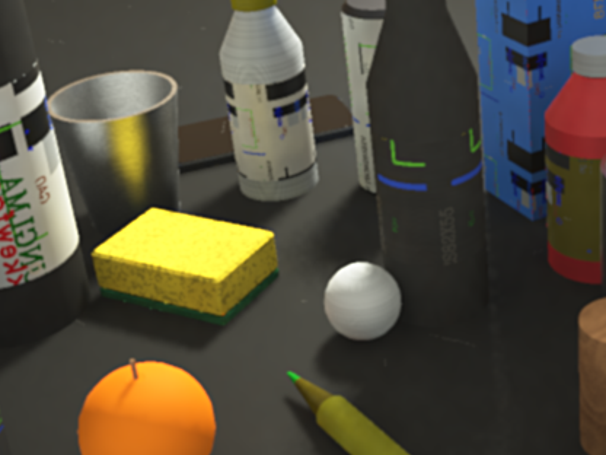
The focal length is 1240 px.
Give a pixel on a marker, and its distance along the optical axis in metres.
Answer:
(376, 451), 0.584 metres

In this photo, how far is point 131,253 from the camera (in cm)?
75.3

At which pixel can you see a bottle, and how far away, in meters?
(267,96), 0.826 meters

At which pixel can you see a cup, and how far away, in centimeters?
(121, 149), 80.0 centimeters

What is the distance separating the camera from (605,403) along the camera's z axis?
566 mm

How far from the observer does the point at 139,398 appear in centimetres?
57.5

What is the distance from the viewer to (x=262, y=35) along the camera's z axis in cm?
81.5

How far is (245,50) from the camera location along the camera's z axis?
0.817 metres

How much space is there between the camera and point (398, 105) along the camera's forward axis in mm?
640

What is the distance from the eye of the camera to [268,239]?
2.469 feet

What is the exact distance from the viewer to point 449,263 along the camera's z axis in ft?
2.236

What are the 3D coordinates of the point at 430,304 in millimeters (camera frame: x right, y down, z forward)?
(71, 43, 694)

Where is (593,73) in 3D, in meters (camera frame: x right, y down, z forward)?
(0.160, -0.084, 0.676)
